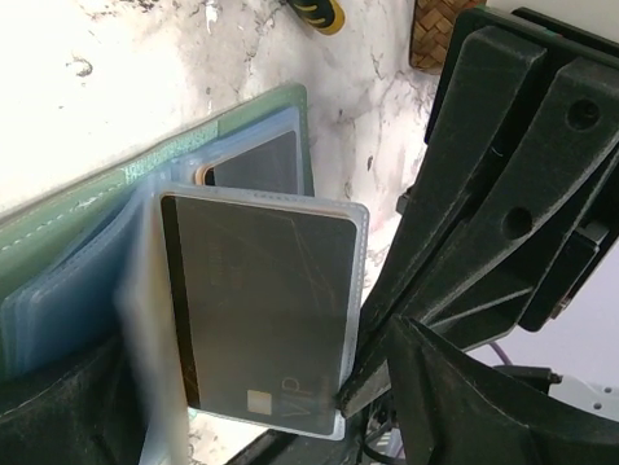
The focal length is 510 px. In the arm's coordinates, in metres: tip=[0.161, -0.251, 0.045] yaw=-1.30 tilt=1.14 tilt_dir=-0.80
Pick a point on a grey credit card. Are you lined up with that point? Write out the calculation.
Grey credit card: pixel (259, 275)
Going straight down, the gripper lands at: (264, 325)
Gap right in the picture ≈ 0.000 m
Gap up in the picture ≈ 0.016 m
Picture right, in the arm's axes = (cos(yaw), sin(yaw)) = (cos(-1.30), sin(-1.30)) = (0.267, -0.964)
Picture up, in the arm's axes = (-sin(yaw), cos(yaw)) = (0.964, 0.267)
Move = gap right × picture right + gap up × picture up = 0.000 × (0.267, -0.964) + 0.016 × (0.964, 0.267) = (0.015, 0.004) m
New position = tip + move = (0.161, -0.251) + (0.015, 0.004) = (0.176, -0.247) m
Distance to move = √(0.015² + 0.004²) = 0.016 m
Lined up (within 0.02 m)? 0.016 < 0.02, so yes
